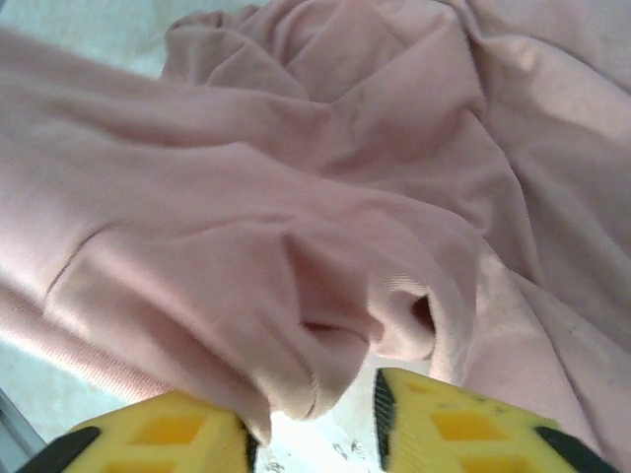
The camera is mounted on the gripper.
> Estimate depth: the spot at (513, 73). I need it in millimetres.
207
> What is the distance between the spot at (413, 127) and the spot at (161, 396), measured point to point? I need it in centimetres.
19.0
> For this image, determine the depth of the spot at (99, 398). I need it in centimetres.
30.3
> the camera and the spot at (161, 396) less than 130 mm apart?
Yes
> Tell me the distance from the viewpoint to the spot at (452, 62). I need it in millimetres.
200
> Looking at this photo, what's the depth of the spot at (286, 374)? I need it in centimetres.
8.7
